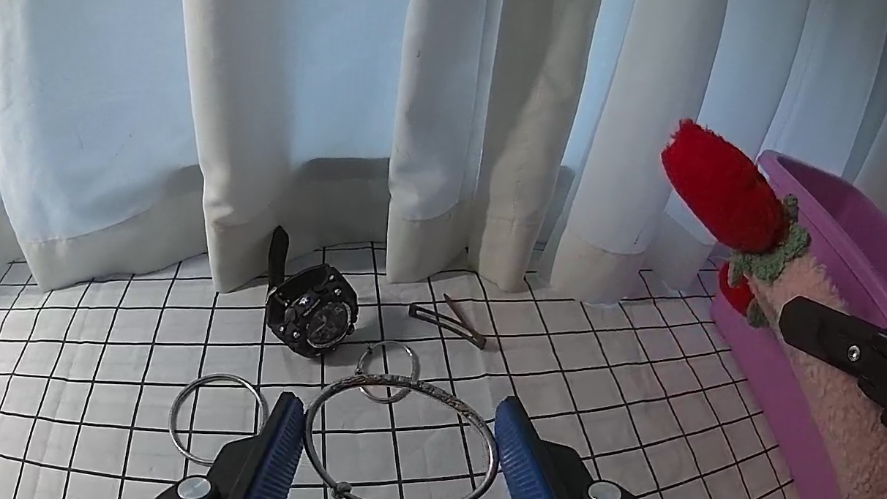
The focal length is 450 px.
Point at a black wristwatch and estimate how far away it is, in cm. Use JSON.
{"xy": [313, 314], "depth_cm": 31.3}
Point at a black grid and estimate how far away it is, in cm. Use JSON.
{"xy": [35, 388], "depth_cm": 27.5}
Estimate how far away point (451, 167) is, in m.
0.335
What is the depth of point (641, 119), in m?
0.276
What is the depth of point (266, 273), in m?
0.397
